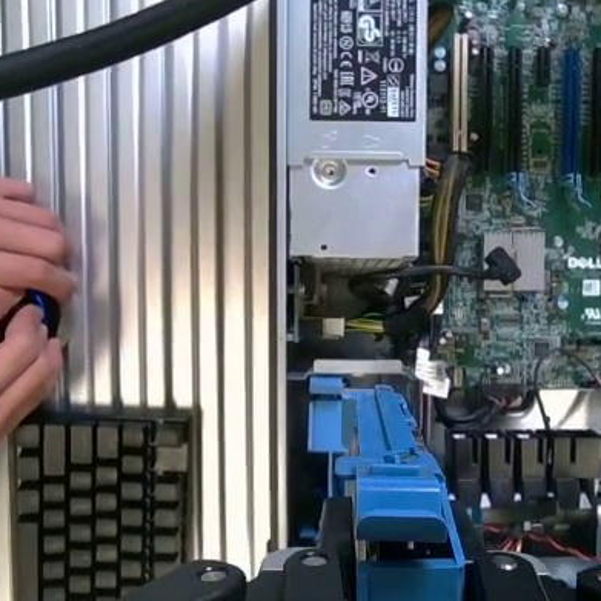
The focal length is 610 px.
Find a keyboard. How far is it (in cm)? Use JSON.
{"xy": [103, 512], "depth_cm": 43.6}
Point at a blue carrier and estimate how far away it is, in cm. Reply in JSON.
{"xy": [398, 504], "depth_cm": 11.9}
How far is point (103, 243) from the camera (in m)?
0.455
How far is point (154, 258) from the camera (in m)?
0.457
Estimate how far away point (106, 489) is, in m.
0.434
